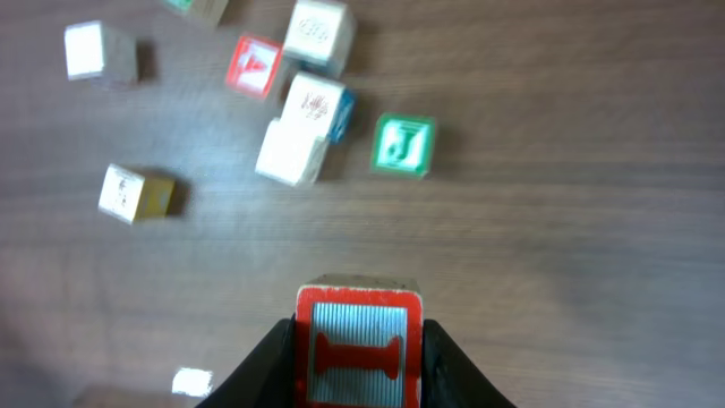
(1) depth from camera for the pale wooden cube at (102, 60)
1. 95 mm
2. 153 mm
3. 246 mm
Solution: 3.
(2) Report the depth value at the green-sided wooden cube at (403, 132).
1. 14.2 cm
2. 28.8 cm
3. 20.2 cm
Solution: 3.
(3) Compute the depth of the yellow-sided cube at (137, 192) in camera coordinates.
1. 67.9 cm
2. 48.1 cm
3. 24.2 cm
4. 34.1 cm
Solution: 3.
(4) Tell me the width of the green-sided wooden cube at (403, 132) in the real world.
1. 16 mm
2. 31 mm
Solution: 2.
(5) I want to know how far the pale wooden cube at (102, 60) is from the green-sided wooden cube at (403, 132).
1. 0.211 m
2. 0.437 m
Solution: 1.
